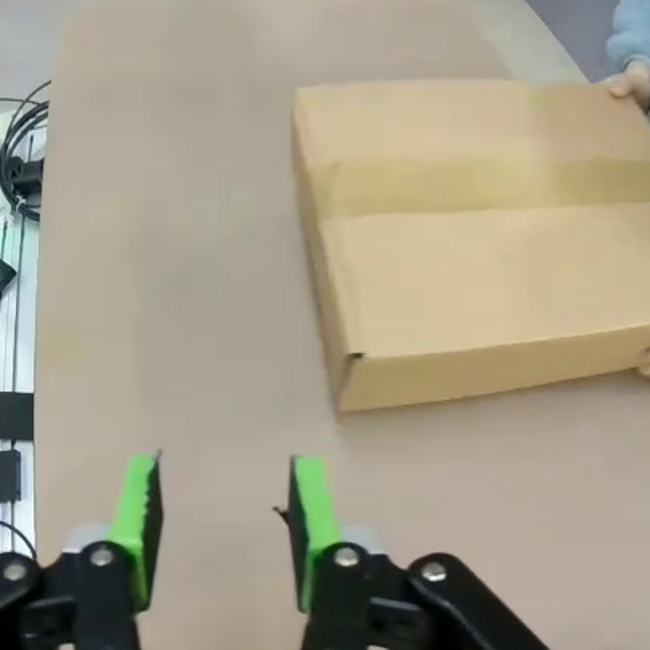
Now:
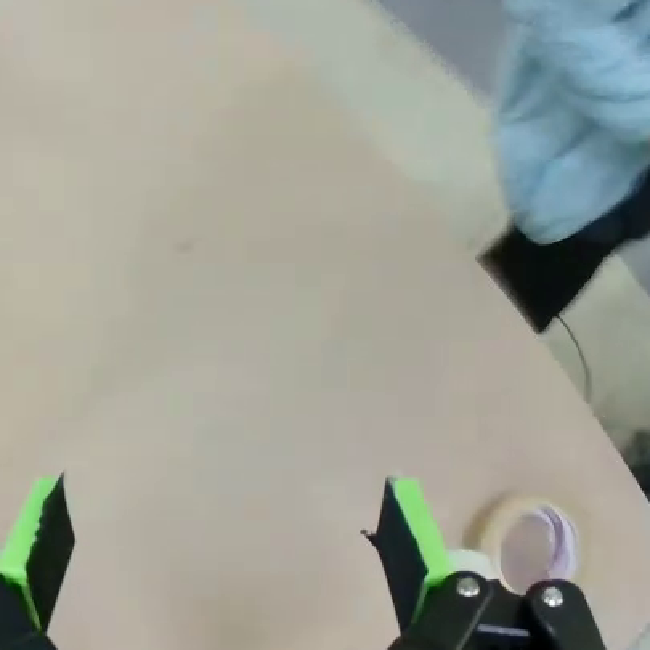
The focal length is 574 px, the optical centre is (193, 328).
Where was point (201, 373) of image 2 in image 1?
[375, 417]
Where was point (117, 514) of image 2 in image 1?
[236, 527]
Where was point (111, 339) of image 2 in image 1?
[296, 348]
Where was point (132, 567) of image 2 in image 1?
[228, 585]
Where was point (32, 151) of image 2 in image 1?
[271, 127]
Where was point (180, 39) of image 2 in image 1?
[448, 67]
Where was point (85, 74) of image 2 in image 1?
[344, 69]
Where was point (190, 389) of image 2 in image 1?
[357, 429]
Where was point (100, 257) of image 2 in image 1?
hidden
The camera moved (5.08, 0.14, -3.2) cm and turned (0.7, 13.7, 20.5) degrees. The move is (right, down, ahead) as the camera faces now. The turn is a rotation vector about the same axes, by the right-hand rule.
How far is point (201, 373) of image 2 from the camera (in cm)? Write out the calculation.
Match in image 1: (375, 417)
Lens distortion: too large to triangulate
Estimated depth ≈ 51.5 cm
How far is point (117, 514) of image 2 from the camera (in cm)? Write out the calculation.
Match in image 1: (236, 527)
Lens distortion: too large to triangulate
Estimated depth ≈ 47.5 cm
